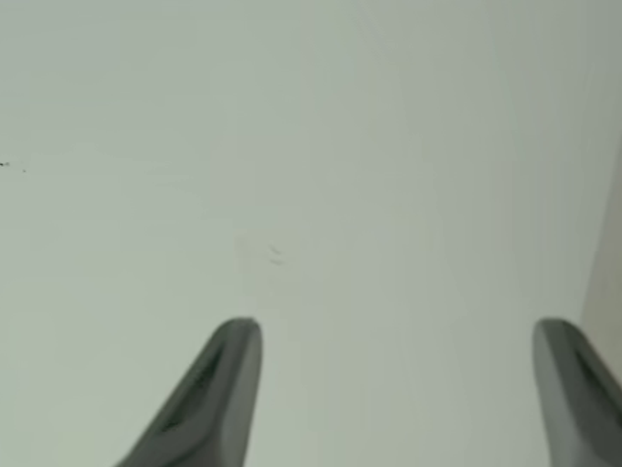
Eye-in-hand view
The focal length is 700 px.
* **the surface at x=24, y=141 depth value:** 65cm
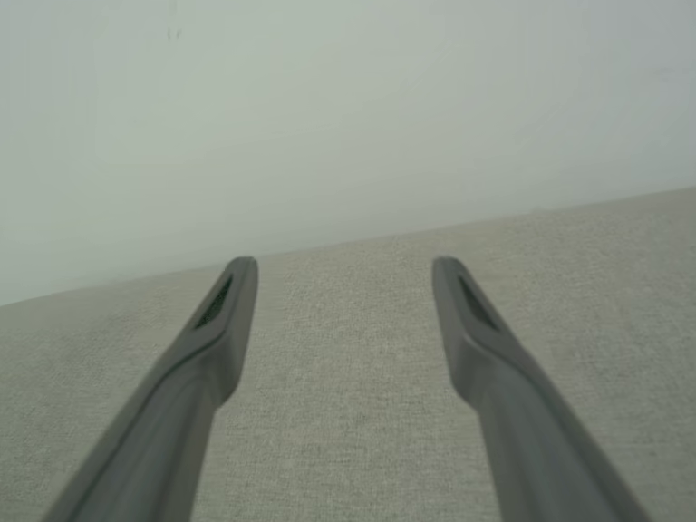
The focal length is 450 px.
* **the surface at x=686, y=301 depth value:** 29cm
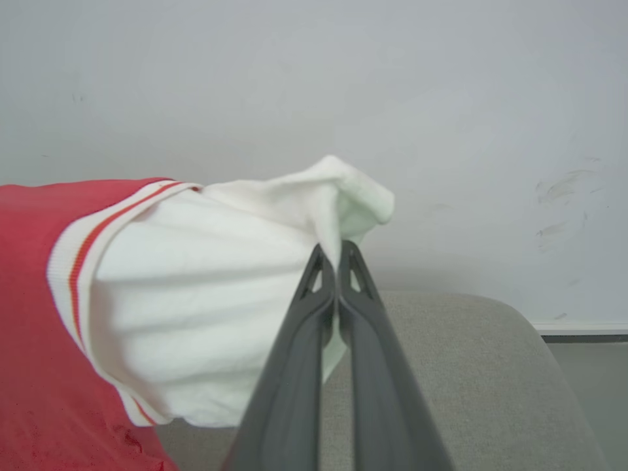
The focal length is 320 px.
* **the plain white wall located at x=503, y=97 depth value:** 43cm
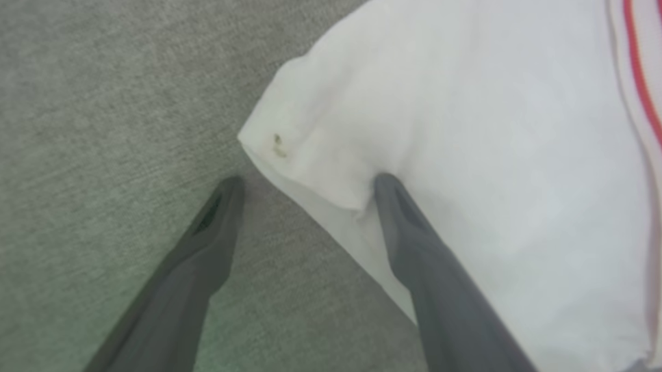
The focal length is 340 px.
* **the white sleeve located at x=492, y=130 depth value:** 10cm
